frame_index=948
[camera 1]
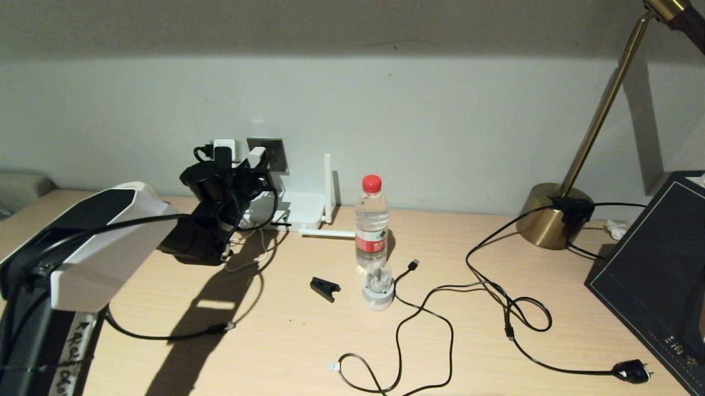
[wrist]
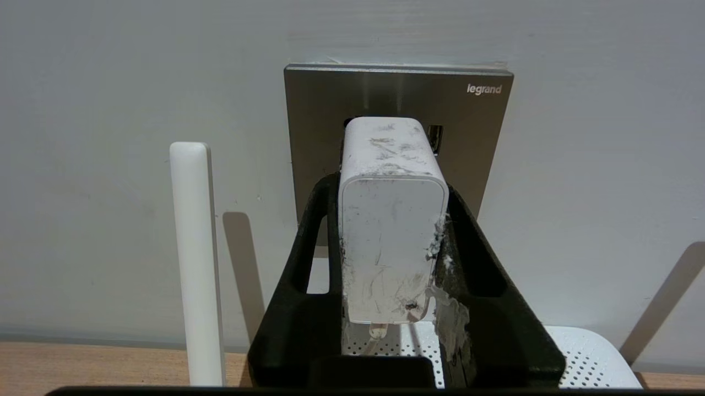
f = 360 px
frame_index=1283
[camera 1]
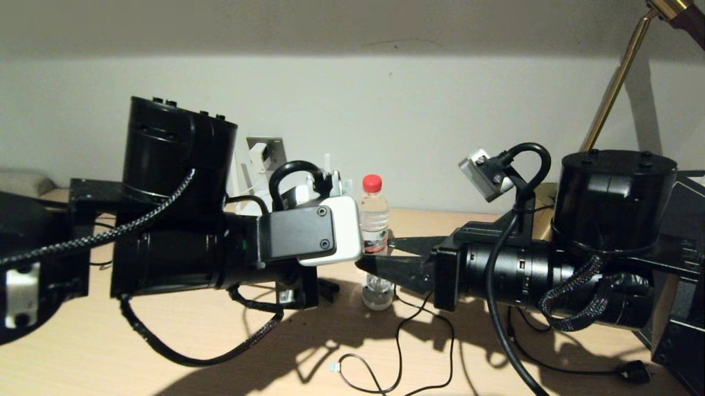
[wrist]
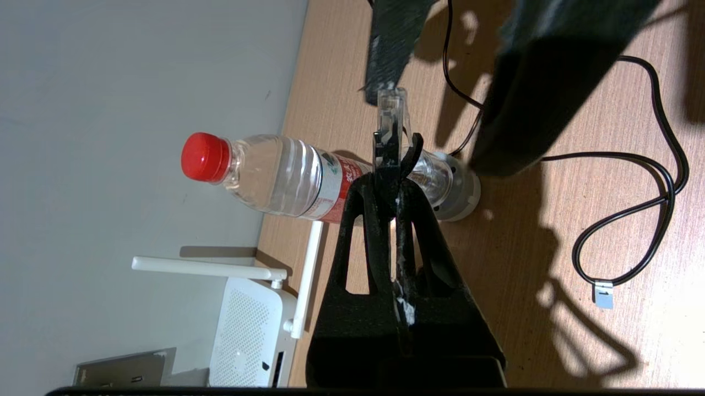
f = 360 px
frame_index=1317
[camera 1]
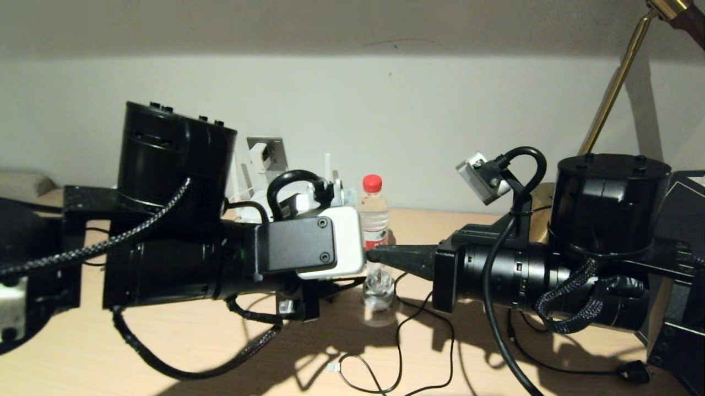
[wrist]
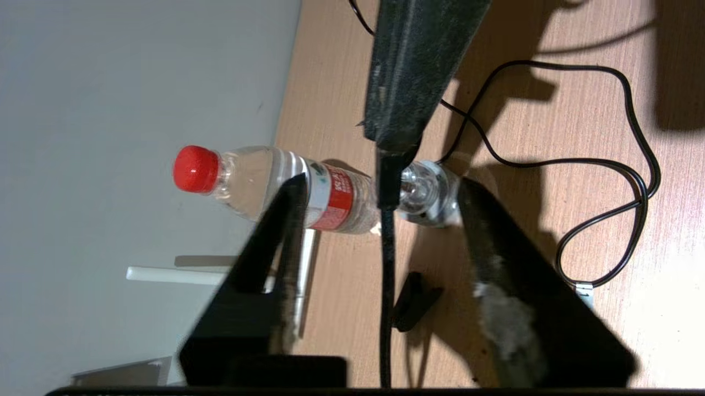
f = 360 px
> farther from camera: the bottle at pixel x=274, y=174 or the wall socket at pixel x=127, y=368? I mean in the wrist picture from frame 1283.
wall socket
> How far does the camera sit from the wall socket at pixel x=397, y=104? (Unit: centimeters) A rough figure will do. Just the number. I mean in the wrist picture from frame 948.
14
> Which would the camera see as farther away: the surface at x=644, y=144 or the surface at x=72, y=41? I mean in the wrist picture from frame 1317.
surface at x=72, y=41
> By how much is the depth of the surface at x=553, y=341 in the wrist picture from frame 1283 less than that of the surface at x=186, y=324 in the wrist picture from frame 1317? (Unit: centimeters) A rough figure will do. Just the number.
20
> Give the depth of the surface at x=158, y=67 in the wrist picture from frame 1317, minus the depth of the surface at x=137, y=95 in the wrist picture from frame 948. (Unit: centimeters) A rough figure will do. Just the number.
28
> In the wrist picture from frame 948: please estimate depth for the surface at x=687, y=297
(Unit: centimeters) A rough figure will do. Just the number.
21
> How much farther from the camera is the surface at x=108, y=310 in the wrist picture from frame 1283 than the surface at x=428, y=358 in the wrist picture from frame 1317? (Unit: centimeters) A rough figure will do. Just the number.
7
